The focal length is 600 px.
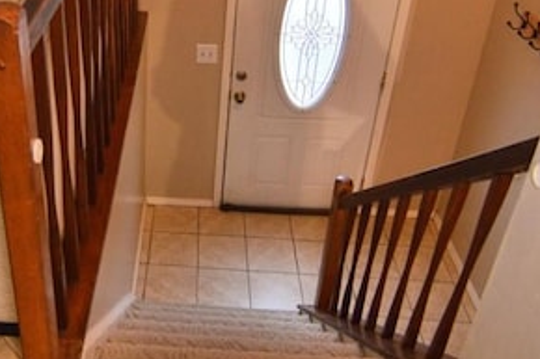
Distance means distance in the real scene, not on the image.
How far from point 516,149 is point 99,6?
4.33 ft

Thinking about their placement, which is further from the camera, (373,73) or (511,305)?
(373,73)

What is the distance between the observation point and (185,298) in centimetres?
342

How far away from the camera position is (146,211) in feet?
13.0

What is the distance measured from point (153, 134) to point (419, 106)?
5.34 feet

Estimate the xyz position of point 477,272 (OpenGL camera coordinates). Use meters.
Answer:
(1.06, -0.47, -3.53)

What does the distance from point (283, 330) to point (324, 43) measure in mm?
1690

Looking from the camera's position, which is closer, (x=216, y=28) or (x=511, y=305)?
(x=511, y=305)

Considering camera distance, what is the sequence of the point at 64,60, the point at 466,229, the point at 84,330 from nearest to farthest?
1. the point at 64,60
2. the point at 84,330
3. the point at 466,229

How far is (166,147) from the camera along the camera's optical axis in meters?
3.81

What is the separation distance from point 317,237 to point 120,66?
1896 mm

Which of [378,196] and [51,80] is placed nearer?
[51,80]

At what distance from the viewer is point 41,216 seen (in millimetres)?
1209

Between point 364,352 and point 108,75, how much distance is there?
1.44m

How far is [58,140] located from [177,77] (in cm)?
209

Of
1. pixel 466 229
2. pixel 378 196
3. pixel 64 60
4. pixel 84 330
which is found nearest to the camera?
pixel 64 60

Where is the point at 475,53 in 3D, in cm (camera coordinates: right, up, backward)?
(114, 74, -363)

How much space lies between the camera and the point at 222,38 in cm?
341

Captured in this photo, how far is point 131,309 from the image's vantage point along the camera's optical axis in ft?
9.61

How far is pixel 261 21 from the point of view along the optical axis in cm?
340

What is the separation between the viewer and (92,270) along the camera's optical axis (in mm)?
1838

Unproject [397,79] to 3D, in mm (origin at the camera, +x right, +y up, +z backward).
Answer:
(728, 606, -3684)

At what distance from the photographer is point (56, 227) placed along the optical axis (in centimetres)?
145
